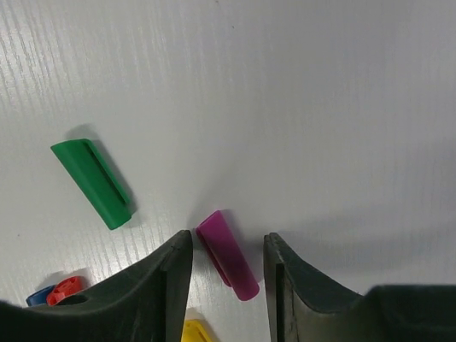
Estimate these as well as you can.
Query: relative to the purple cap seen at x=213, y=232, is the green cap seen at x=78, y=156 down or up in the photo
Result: up
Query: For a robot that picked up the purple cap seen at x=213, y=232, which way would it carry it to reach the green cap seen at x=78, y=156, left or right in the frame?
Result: left
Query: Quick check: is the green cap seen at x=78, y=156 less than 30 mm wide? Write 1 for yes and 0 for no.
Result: 1
